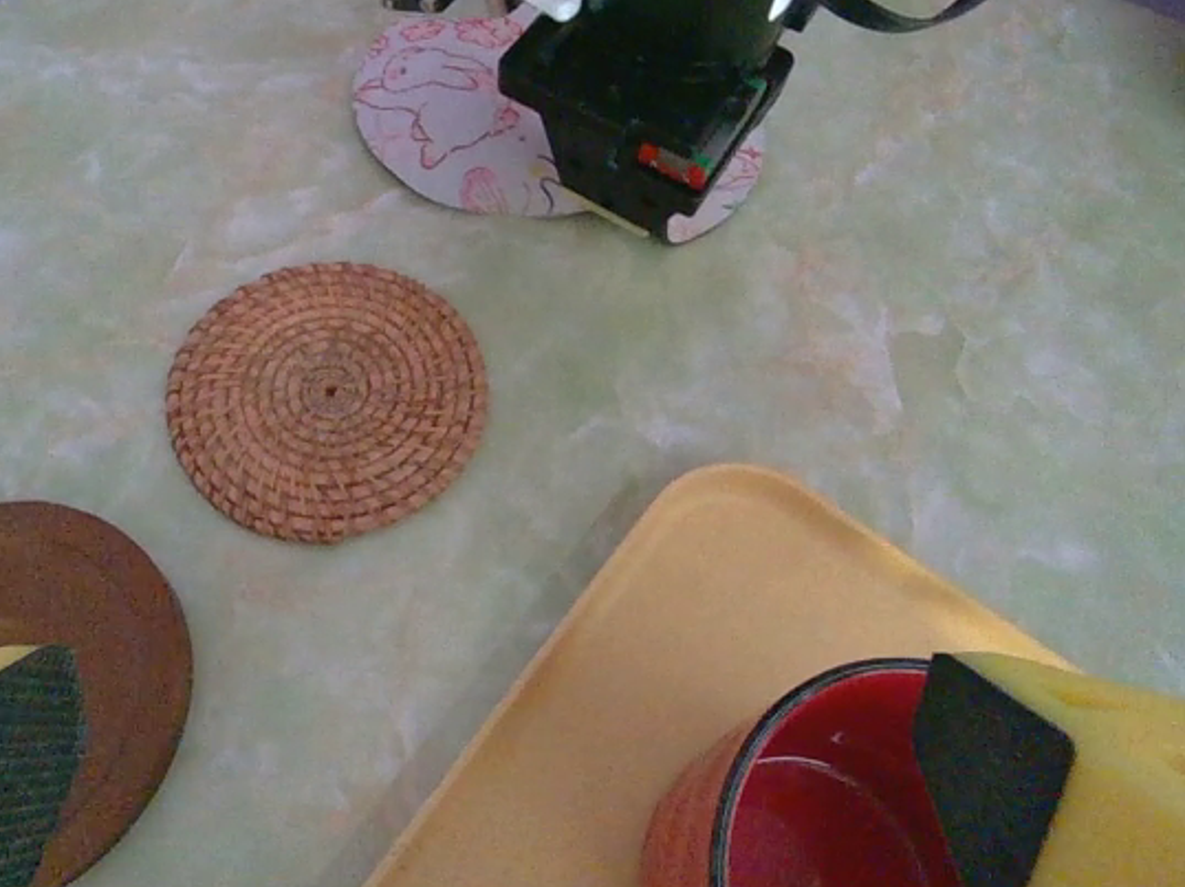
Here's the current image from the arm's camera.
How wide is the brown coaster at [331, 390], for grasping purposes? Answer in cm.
10.5 cm or so.

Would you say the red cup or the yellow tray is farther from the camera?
Looks like the yellow tray.

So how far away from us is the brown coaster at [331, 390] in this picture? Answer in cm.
Looks like 29.4 cm.

